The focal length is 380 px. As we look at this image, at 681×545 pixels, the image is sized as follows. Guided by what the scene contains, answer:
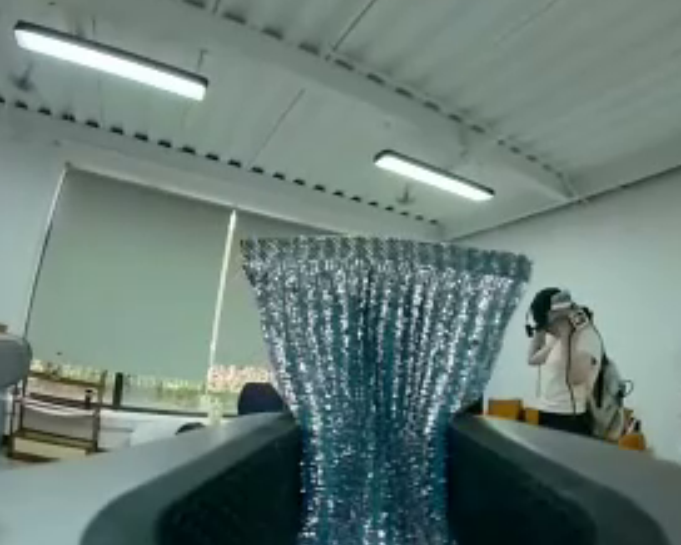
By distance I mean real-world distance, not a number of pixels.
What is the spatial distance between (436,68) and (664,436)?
315.6 cm

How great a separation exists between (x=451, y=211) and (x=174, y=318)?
125.20 inches

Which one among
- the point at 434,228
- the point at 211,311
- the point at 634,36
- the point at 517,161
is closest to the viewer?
the point at 634,36

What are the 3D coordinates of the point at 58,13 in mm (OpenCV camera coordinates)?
(-1689, -1440, 1632)

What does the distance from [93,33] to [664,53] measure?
340.9cm

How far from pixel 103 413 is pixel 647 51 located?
453.6cm

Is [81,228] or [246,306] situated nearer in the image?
[81,228]

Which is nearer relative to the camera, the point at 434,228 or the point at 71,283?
the point at 71,283

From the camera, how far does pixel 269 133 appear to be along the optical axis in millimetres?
2916

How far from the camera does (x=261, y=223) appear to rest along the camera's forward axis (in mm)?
3823

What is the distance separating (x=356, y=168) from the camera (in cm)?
341.3

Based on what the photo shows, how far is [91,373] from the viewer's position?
9.676 ft

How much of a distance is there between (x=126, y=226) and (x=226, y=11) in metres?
2.208

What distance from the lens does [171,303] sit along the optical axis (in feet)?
10.970

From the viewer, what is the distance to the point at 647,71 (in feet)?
5.405

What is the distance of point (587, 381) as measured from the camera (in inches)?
58.66

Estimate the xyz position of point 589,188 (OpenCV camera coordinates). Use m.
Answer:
(2.264, -0.729, 2.936)

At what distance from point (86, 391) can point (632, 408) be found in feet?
14.661

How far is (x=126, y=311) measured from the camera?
3143mm

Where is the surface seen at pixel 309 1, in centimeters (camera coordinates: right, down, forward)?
(-18.3, -135.4, 160.8)

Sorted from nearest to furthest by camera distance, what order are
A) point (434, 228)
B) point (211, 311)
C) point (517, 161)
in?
point (517, 161)
point (211, 311)
point (434, 228)

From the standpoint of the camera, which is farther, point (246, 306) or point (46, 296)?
point (246, 306)

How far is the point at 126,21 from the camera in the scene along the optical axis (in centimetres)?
155.3
